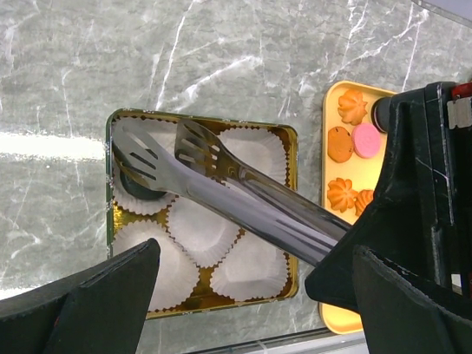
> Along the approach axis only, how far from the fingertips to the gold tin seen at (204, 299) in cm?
Around 5.4 centimeters
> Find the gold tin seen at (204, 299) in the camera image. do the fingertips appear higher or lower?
Higher
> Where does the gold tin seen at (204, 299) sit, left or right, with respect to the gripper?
Left
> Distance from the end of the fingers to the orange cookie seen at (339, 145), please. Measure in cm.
Around 29.5 centimeters
